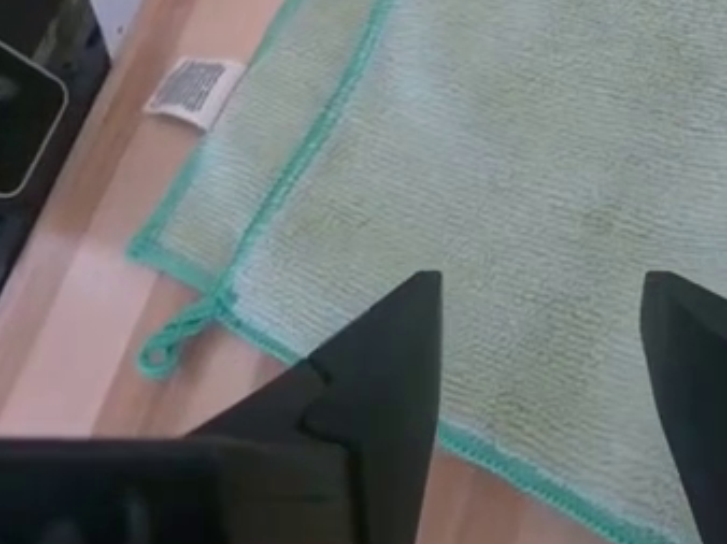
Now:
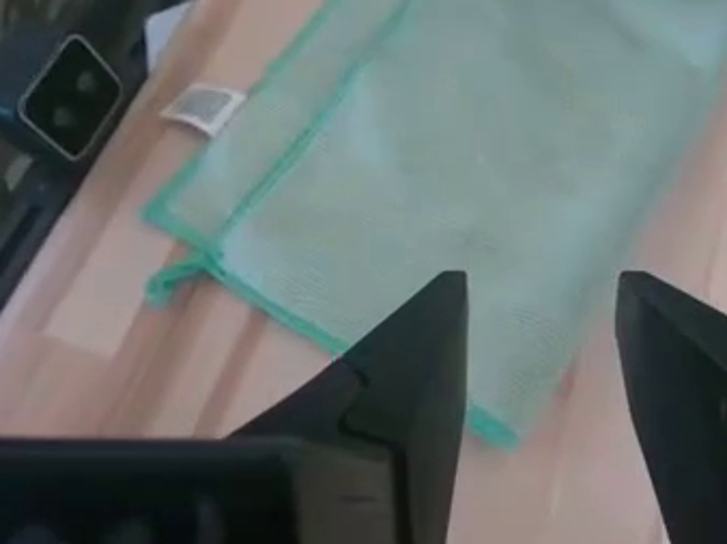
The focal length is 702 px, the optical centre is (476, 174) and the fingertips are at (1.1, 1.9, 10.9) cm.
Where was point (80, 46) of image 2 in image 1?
out of view
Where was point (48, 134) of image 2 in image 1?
out of view
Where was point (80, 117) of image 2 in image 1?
[6, 137]
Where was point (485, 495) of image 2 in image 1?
out of view
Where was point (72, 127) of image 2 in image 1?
out of view
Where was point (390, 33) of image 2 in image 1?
out of view
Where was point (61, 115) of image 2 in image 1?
out of view
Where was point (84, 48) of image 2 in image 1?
out of view
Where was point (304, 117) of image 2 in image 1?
[328, 78]
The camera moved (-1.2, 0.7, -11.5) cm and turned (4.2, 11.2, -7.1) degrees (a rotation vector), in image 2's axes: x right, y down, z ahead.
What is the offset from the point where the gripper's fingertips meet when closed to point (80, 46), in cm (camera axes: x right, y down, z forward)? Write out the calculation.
Same point in image 1: out of view, so can't triangulate
Estimated depth ≈ 28.7 cm
Right of the camera = (x - centre x) · depth / focal length = (80 - 476) · 28.7 / 702 = -16.2 cm
Down from the camera = (y - centre y) · depth / focal length = (46 - 174) · 28.7 / 702 = -5.2 cm
From the fingertips = (right, down, depth) - fingertips = (-16.2, -5.2, 28.7) - (1.1, 1.9, 10.9) = (-17.3, -7.1, 17.8) cm
Between the fingers? no
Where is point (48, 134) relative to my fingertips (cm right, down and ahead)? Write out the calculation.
Same point in image 1: out of view, so can't triangulate
Estimated depth ≈ 28.3 cm
Right of the camera ≈ -17.4 cm
Down from the camera ≈ -1.7 cm
From the fingertips = (right, down, depth) - fingertips = (-17.4, -1.7, 28.3) - (1.1, 1.9, 10.9) = (-18.5, -3.6, 17.4) cm
Between the fingers? no
